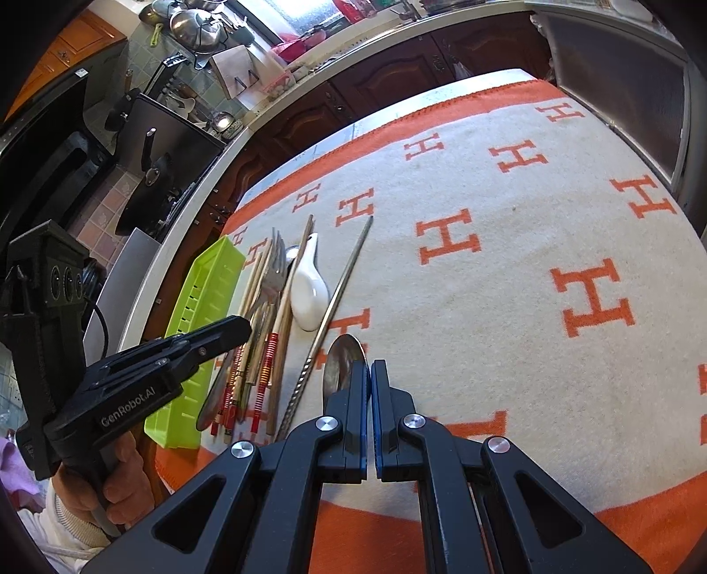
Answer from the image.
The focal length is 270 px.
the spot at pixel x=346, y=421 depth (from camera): 8.5 cm.
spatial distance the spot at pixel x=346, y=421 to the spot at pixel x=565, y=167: 24.4 cm.
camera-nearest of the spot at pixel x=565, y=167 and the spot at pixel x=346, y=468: The spot at pixel x=346, y=468.
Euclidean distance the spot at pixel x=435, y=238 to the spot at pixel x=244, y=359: 21.7 cm.
